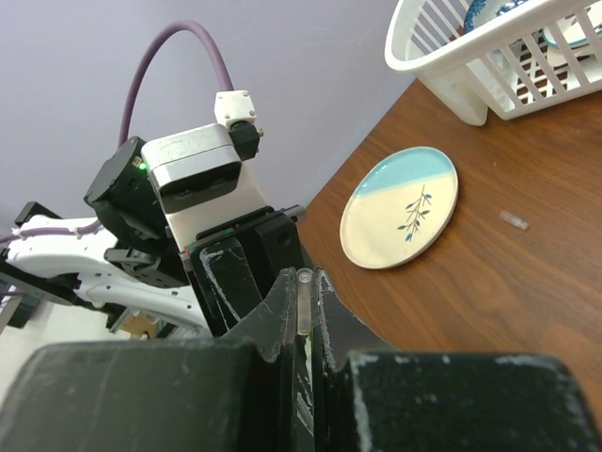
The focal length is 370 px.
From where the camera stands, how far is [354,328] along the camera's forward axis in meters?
0.089

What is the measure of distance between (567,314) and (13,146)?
30.66 inches

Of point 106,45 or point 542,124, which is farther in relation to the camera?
point 106,45

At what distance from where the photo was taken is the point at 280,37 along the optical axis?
24.34 inches

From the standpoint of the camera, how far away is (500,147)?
1.574ft

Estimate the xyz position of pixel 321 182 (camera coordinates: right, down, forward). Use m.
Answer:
(0.026, -0.104, 0.780)

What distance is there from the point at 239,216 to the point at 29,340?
294.3 cm

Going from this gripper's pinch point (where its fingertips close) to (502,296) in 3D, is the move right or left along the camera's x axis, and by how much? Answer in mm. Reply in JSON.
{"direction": "right", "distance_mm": 207}

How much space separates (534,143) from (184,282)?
429mm

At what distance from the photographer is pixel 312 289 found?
12.1cm

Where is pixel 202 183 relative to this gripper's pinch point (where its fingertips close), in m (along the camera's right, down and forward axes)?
(-0.051, -0.042, 0.033)

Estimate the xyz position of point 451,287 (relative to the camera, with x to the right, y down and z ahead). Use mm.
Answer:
(170, 66, 437)

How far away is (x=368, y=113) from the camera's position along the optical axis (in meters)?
0.731

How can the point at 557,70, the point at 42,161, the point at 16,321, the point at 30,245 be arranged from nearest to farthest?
the point at 30,245, the point at 557,70, the point at 42,161, the point at 16,321

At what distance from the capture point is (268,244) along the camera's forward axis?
20.6cm

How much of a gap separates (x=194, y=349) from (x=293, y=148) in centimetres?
71.3

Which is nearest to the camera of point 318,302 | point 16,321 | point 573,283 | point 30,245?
point 318,302

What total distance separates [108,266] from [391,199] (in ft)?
1.310

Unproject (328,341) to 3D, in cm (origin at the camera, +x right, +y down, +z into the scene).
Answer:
(0.4, 2.3, 7.9)

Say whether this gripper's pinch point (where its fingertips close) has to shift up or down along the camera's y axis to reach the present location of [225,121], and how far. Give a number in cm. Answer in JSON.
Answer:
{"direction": "up", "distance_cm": 7.5}

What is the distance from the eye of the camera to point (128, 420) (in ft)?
0.099

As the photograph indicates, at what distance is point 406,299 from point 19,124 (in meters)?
0.637

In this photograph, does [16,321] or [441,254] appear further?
[16,321]

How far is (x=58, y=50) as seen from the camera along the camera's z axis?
0.536 metres

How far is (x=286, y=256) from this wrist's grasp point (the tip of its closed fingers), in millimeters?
64

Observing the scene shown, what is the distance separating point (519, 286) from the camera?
38.0 cm

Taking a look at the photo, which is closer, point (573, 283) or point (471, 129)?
point (573, 283)
